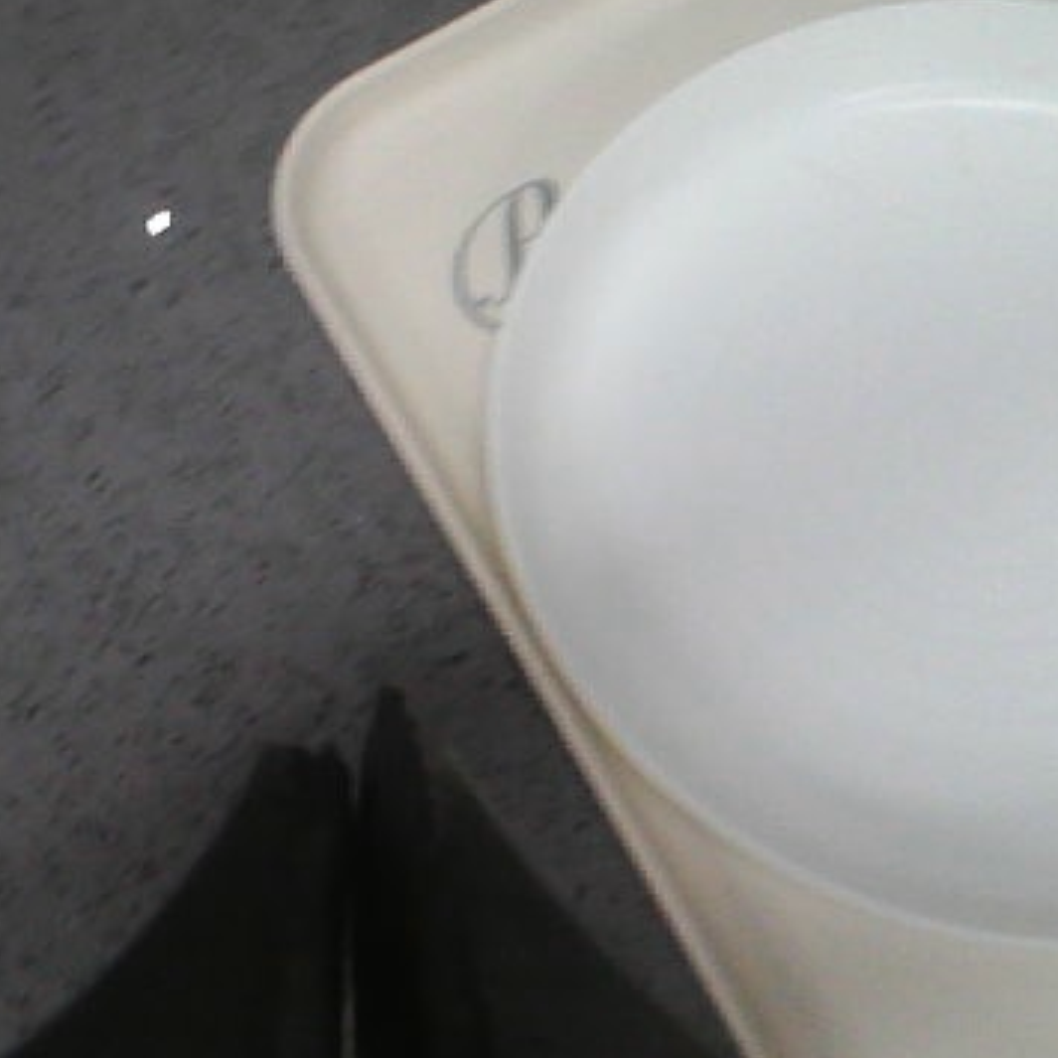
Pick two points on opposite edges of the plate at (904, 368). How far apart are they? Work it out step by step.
Physical span ≈ 17.8 cm
Edge pixels: (898, 7), (898, 913)
Span in the image = 913 − 7 = 906 px
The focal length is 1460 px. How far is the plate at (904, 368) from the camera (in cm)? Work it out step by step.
Distance from the camera = focal length × physical span ÷ span in the image = 1460 × 17.8 ÷ 906 = 28.7 cm
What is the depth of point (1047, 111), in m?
0.30
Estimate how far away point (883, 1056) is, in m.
0.26
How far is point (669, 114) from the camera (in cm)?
30.4
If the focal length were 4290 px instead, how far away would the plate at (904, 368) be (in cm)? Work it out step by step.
Distance from the camera = focal length × physical span ÷ span in the image = 4290 × 17.8 ÷ 906 = 84.3 cm
